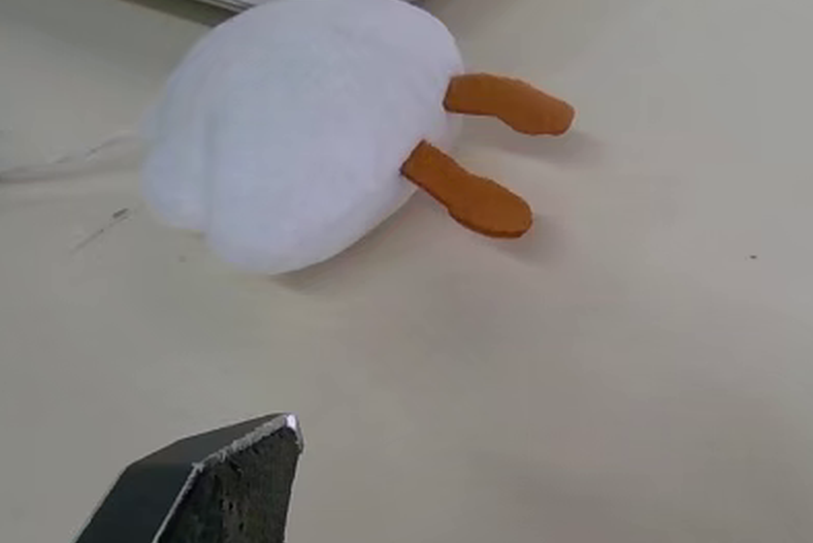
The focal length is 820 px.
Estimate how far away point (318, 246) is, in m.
0.19
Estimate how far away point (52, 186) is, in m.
0.23
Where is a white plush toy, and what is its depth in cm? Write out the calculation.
Location: (298, 126)
Edges: (147, 157), (545, 95)
Apparent span = sqrt((545 - 147)^2 + (157 - 95)^2) = 403 px
True span ≈ 10.2 cm
Distance = focal length * true span / apparent span = 820 * 10.2 / 403 = 20.8 cm
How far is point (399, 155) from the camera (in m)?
0.20
